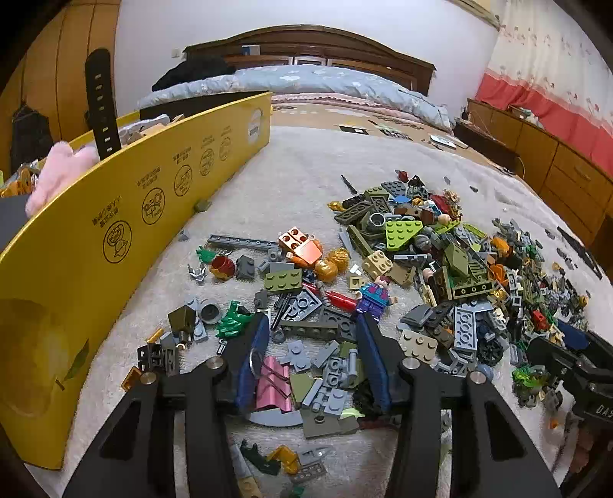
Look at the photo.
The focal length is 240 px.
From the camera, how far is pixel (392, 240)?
17.2 centimeters
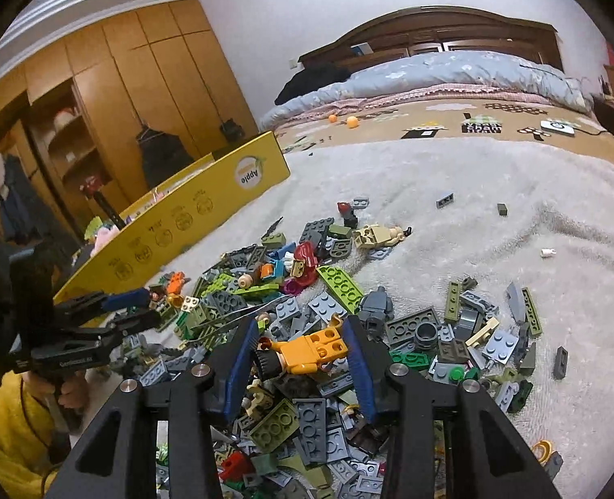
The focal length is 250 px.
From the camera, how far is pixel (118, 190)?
163.3 centimeters
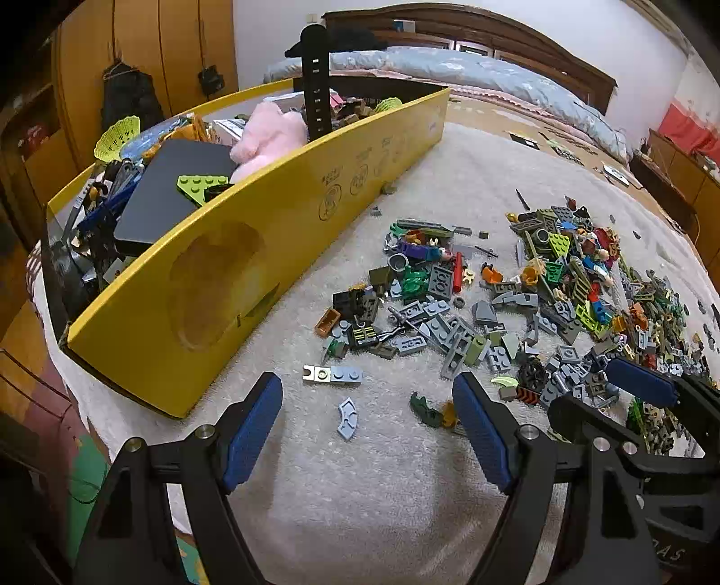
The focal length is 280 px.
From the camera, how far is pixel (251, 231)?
11.7 centimeters
